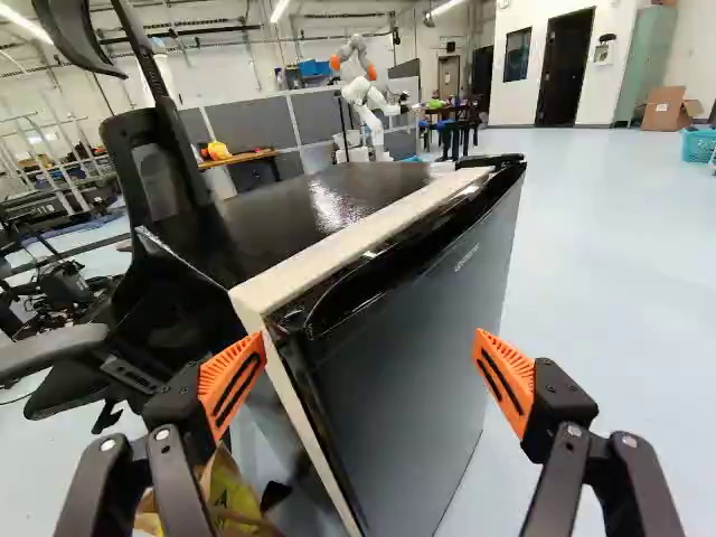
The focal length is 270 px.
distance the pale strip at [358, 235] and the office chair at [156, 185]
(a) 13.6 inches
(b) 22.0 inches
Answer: (b)
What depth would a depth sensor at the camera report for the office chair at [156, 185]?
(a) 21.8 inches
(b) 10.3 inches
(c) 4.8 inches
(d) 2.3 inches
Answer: (a)
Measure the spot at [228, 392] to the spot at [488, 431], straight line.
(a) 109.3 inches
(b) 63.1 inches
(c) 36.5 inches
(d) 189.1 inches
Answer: (c)
